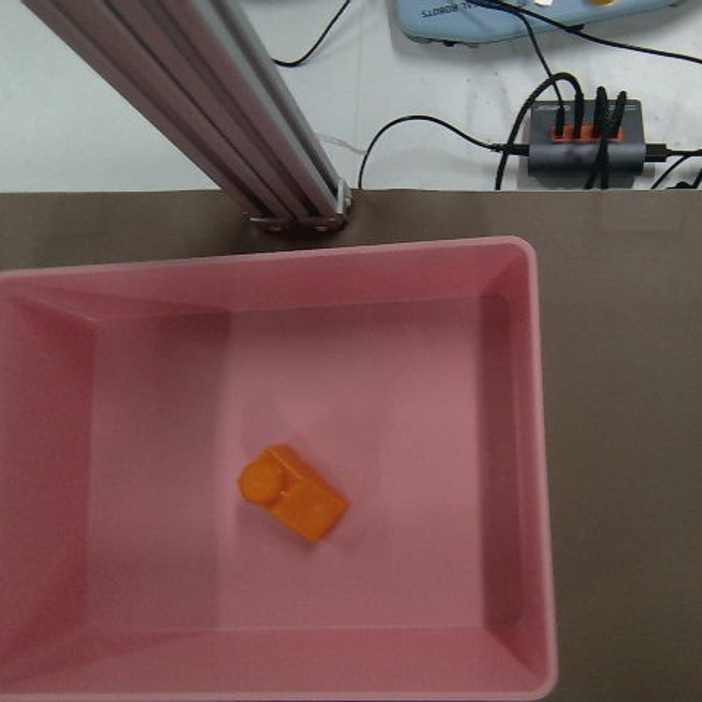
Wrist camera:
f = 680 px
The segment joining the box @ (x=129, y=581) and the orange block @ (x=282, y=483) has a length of 14.7 cm.
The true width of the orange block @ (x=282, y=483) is 3.9 cm.
